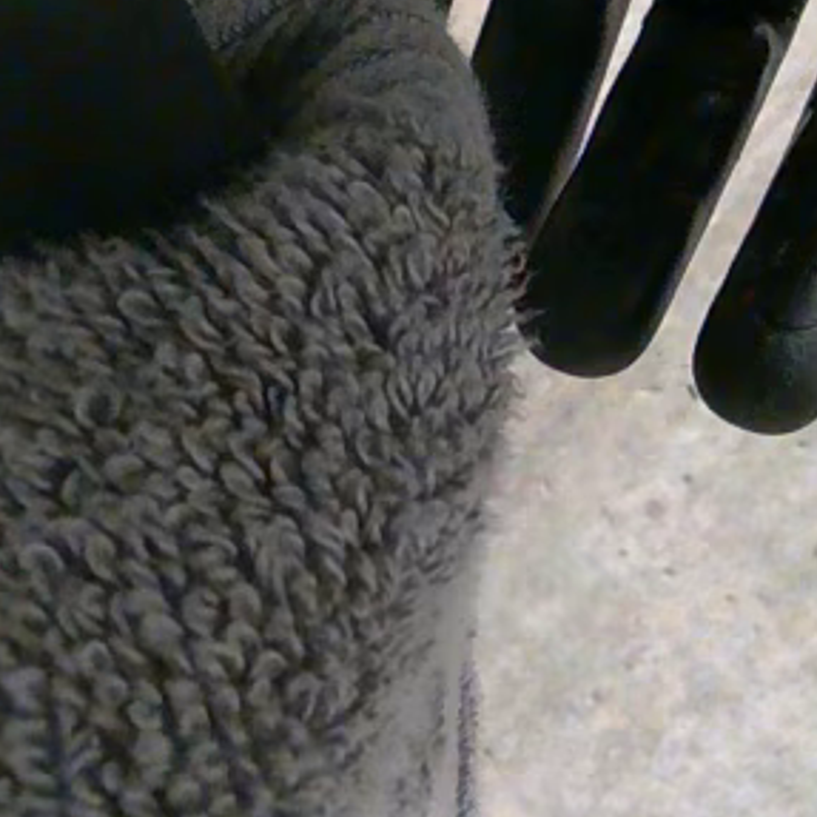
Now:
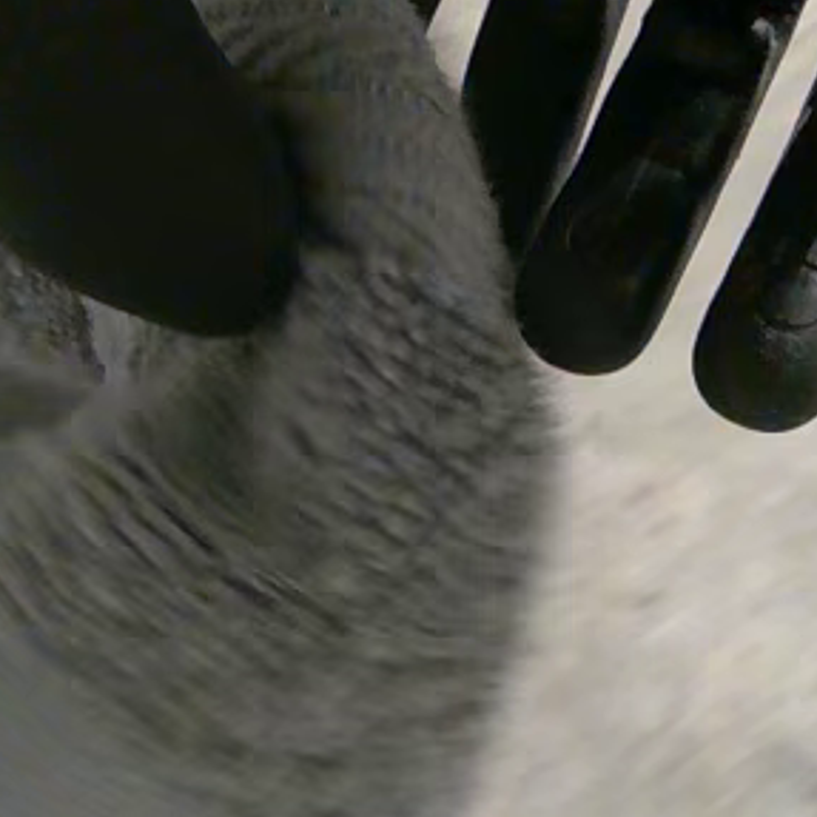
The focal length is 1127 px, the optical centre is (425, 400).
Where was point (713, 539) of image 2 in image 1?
out of view
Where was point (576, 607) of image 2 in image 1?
out of view
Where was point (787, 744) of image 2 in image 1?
out of view
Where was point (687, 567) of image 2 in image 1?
out of view
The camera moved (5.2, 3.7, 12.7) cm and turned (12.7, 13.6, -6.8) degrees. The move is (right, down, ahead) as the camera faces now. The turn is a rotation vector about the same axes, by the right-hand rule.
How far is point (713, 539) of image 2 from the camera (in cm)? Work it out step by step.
Match in image 1: out of view, so can't triangulate
Estimated depth ≈ 62.0 cm
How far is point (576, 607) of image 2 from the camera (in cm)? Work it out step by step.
Match in image 1: out of view, so can't triangulate
Estimated depth ≈ 60.3 cm
